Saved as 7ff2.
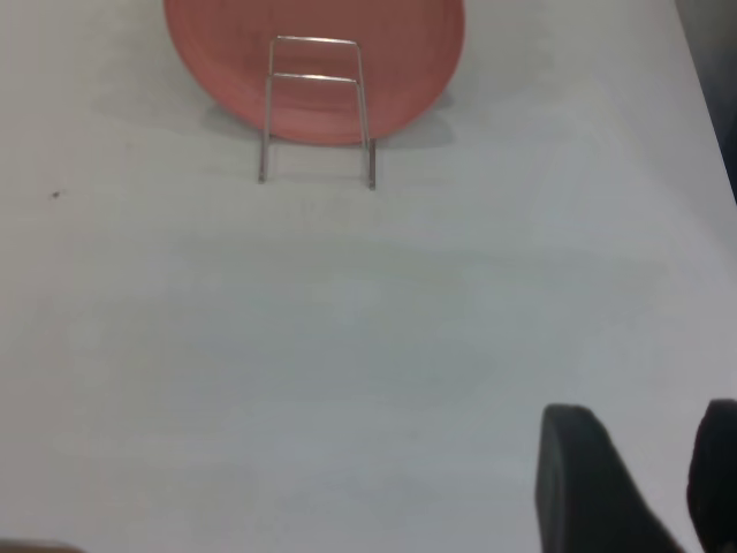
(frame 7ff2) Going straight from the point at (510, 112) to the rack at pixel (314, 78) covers 7 inches.
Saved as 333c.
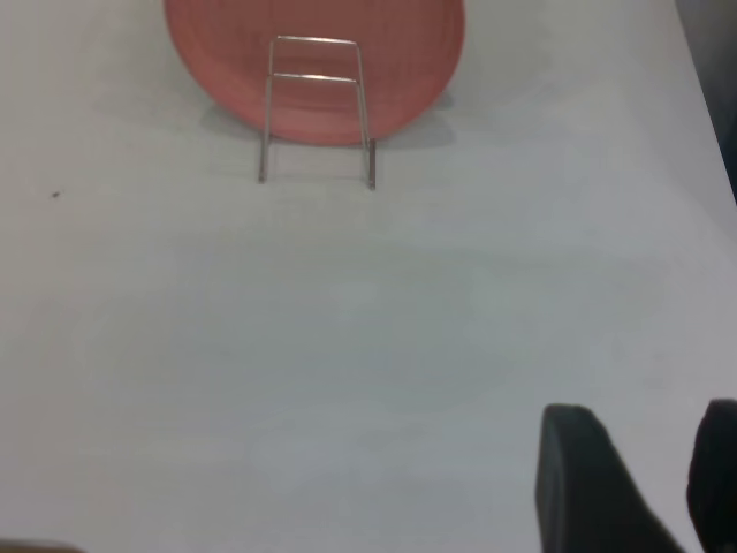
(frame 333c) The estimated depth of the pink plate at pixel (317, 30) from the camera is 21 inches.
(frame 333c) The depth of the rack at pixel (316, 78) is 21 inches.
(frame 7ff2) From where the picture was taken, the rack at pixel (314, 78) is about 21 inches away.
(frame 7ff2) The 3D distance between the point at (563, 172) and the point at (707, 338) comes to 6 inches.
